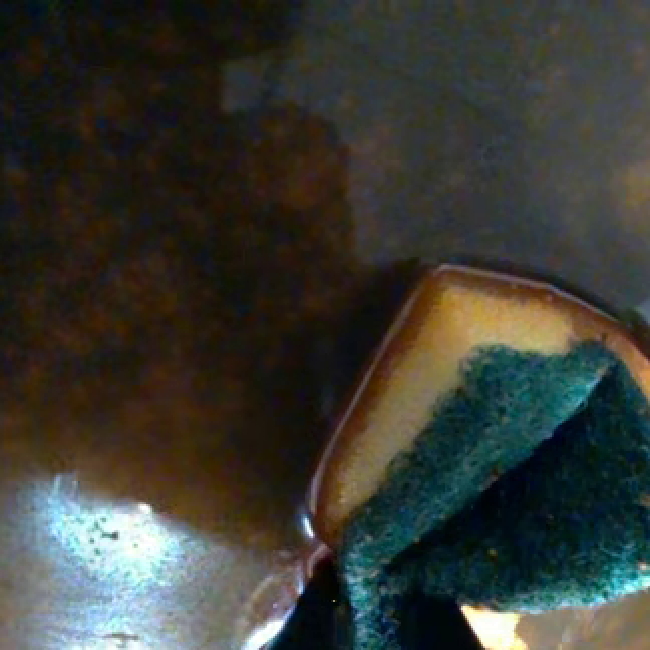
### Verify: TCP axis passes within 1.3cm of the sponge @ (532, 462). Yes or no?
no

